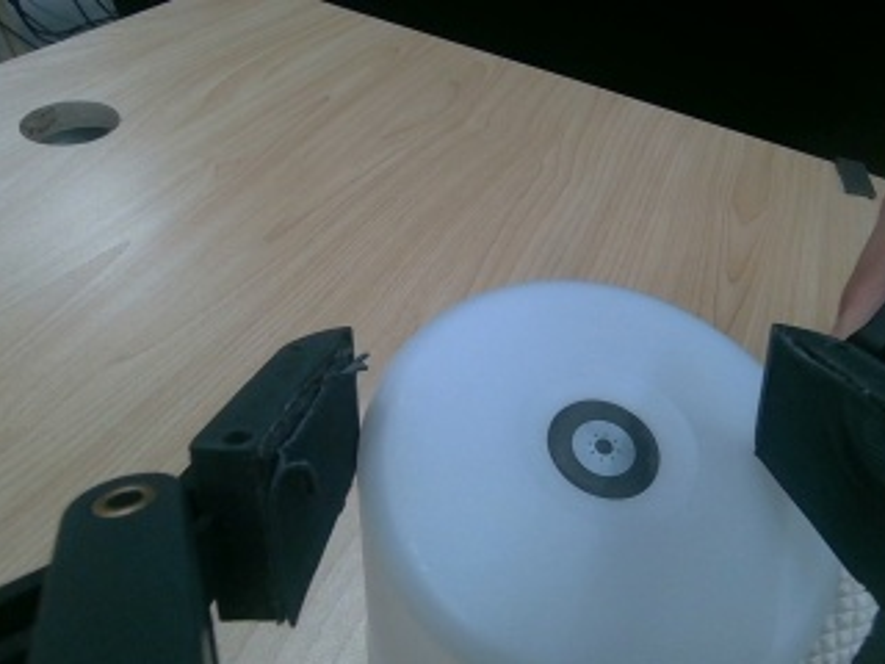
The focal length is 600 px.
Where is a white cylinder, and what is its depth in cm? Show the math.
Pixel: (587, 532)
Edges: (360, 473), (767, 473)
Apparent size = 767 - 360 = 407 px
Physical size ~ 6.2 cm
Distance from the camera = focal length * physical size / apparent size = 600 * 6.2 / 407 = 9.1 cm
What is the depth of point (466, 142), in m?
0.385
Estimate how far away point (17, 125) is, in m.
0.336
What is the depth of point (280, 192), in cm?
32.6
